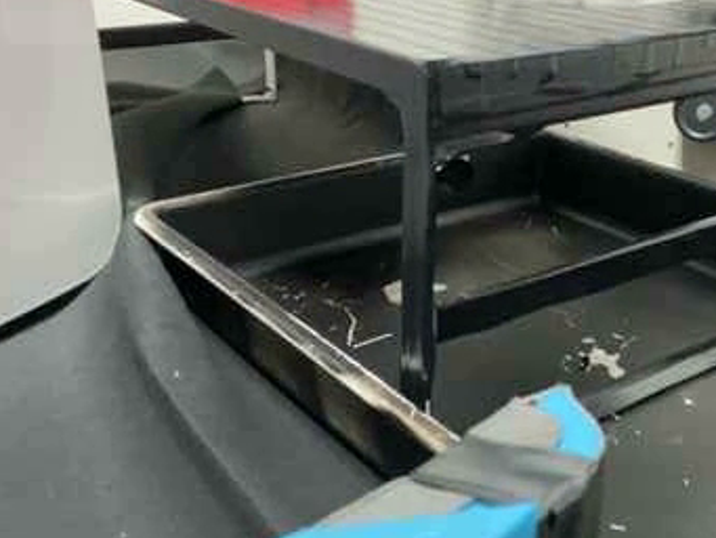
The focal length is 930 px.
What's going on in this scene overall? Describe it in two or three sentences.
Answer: A black, shallow tray with a divider sits on a dark surface, with bits of pale debris scattered inside it. A raised black platform on legs stands over part of the tray. Something grey and bright blue, probably part of the gripper, pokes in at the bottom, and a smooth light grey shape fills the upper left edge.
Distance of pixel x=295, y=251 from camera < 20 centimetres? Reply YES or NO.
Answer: NO.
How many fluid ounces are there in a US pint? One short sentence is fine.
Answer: A US pint is 16 US fluid ounces.
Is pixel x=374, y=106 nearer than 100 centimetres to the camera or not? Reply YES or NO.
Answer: YES.
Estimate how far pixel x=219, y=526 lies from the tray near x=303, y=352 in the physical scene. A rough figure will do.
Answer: About 7 centimetres.
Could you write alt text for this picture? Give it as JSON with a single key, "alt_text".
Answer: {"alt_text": "A black tray with scattered pale debris beneath a raised black platform, with grey and blue gripper parts in the foreground"}
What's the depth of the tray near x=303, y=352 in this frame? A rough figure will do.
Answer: About 34 centimetres.
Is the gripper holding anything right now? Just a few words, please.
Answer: Nothing that I can see
